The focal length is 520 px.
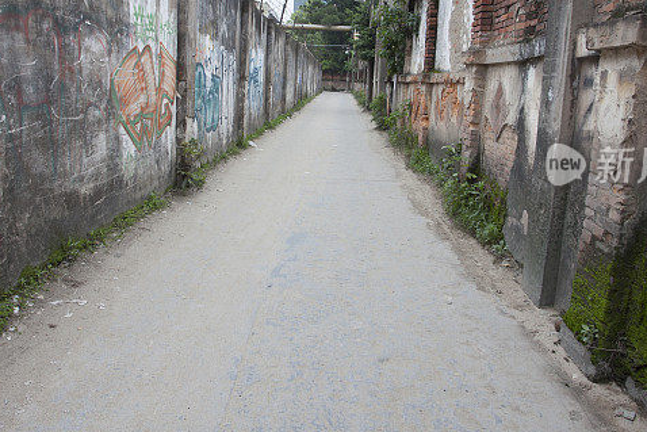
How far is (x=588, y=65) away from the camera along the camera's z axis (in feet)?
10.9

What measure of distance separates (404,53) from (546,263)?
9.27 meters

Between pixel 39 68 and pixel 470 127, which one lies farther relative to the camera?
pixel 470 127

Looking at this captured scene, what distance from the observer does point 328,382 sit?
2889 millimetres

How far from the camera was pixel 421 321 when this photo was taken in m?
3.65

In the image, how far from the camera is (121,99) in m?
4.73

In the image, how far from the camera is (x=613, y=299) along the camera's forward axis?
294 centimetres

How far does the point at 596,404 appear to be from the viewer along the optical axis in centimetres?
285

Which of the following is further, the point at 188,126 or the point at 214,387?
the point at 188,126

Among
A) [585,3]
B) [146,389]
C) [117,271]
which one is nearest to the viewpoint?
[146,389]

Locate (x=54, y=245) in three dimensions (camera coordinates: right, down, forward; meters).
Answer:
(-2.01, 0.21, 3.86)

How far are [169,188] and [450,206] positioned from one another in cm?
343

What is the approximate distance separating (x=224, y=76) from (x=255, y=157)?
1609 mm

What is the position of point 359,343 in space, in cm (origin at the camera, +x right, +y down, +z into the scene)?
(21, 76, 331)

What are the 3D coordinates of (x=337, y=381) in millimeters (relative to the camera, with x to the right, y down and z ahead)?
(69, 870, 2906)

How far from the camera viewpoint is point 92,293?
12.1 feet

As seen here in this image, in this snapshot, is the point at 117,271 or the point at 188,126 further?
the point at 188,126

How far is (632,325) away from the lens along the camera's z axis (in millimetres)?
2856

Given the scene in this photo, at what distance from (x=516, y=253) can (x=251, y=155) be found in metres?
6.32

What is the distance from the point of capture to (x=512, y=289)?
427 centimetres

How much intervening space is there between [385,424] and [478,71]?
424 cm

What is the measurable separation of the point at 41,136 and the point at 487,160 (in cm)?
426

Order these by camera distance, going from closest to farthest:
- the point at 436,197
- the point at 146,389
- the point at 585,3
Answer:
the point at 146,389
the point at 585,3
the point at 436,197
